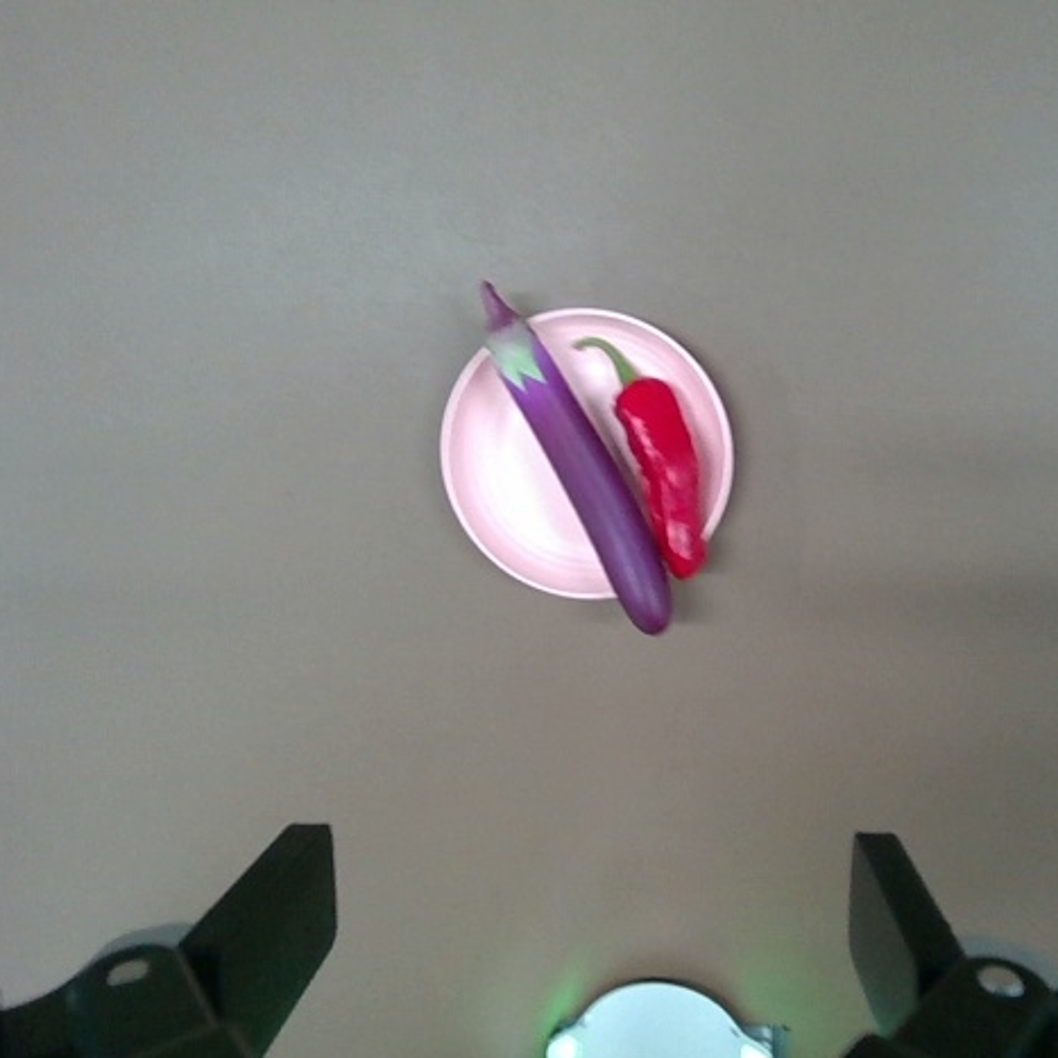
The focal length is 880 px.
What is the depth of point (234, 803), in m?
0.715
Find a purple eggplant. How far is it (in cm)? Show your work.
Position in the image: (619, 531)
Opposite edges: (487, 283), (666, 624)
Size in pixels = sqrt((666 - 487)^2 + (624 - 283)^2) = 385 px
Real size ≈ 24.9 cm
Depth = focal length * real size / size in pixels = 880 * 24.9 / 385 = 56.9 cm
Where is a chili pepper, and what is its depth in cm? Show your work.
Position in the image: (649, 408)
Opposite edges: (615, 347), (704, 560)
Size in pixels = sqrt((704 - 615)^2 + (560 - 347)^2) = 231 px
Real size ≈ 15.7 cm
Depth = focal length * real size / size in pixels = 880 * 15.7 / 231 = 59.8 cm
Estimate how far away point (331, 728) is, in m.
0.691
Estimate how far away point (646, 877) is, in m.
0.705
